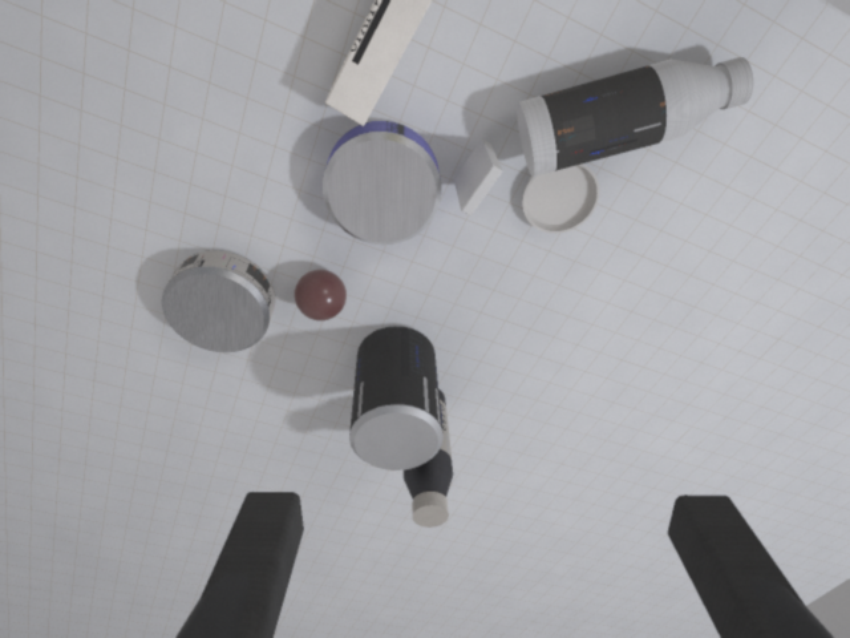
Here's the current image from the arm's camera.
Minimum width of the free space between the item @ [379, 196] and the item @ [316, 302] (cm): 4 cm
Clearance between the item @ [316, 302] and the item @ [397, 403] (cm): 4 cm
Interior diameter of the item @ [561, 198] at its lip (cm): 6 cm
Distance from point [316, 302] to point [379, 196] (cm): 10 cm
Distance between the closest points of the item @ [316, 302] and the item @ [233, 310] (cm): 2 cm
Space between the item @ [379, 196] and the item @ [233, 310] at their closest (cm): 9 cm
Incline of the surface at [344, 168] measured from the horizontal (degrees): 0 degrees
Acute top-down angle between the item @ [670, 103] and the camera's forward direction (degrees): 79 degrees
